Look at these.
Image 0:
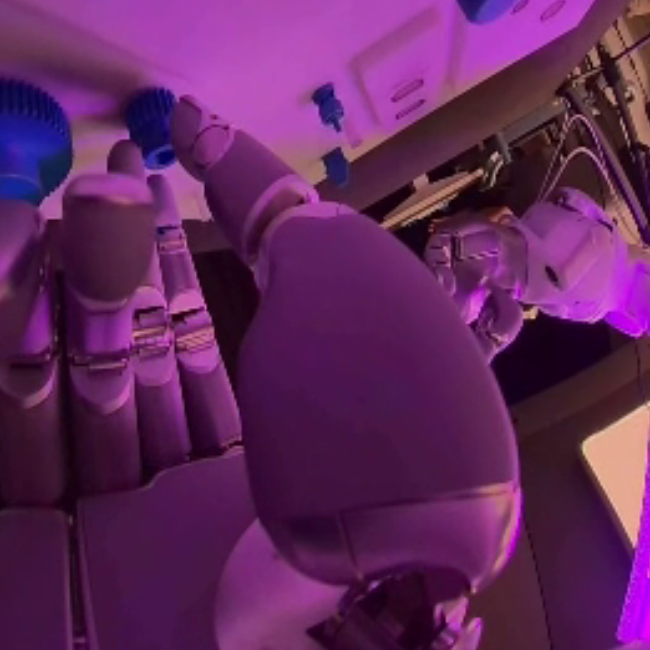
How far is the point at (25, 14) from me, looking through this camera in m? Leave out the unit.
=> 0.043
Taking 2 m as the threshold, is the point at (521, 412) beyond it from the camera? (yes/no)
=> Yes
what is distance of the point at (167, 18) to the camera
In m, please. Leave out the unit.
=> 0.071
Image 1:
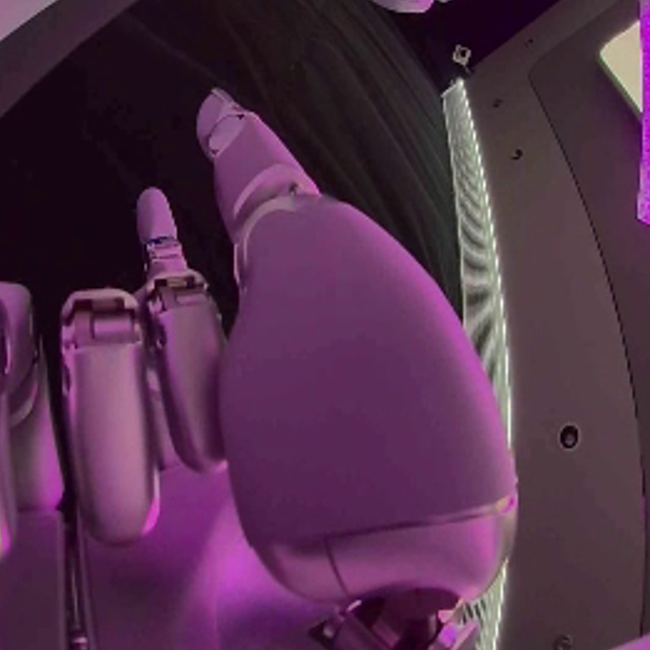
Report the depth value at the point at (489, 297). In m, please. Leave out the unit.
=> 1.667
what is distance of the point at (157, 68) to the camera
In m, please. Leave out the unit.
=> 0.609
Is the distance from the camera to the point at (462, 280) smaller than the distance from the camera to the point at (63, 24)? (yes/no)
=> No
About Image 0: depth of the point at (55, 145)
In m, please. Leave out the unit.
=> 0.076
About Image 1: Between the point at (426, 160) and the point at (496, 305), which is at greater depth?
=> point at (426, 160)
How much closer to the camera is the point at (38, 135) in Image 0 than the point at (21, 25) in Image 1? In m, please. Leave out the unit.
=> 0.083
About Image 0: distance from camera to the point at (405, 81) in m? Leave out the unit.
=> 0.178
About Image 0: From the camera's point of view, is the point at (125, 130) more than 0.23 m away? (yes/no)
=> No
